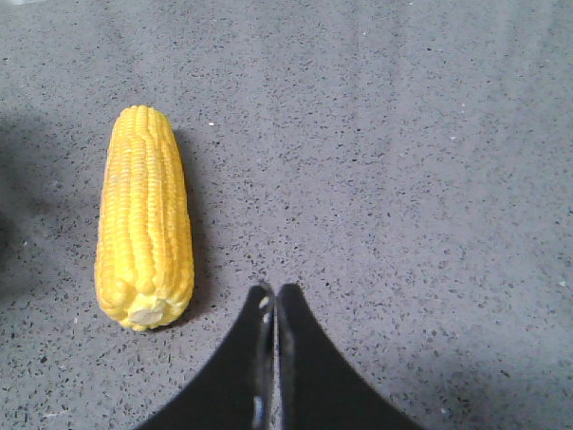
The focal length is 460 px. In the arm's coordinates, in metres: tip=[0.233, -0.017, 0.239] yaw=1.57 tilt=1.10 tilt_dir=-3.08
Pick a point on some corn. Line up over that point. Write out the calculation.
Corn: pixel (143, 268)
Where the gripper would land: below the picture
Error right in the picture ≈ -0.073 m
Error up in the picture ≈ 0.072 m
Picture right, in the arm's axes = (cos(yaw), sin(yaw)) = (cos(1.57), sin(1.57)) = (0.001, 1.000)
Picture up, in the arm's axes = (-sin(yaw), cos(yaw)) = (-1.000, 0.001)
Move = error right · picture right + error up · picture up = -0.073 · (0.001, 1.000) + 0.072 · (-1.000, 0.001) = (-0.072, -0.073) m
Target = tip + move = (0.233, -0.017) + (-0.072, -0.073) = (0.161, -0.090) m
Distance to move = √((-0.072)² + (-0.073)²) = 0.103 m
Lined up to begin with (within 0.02 m)? 0.103 ≥ 0.02, so no
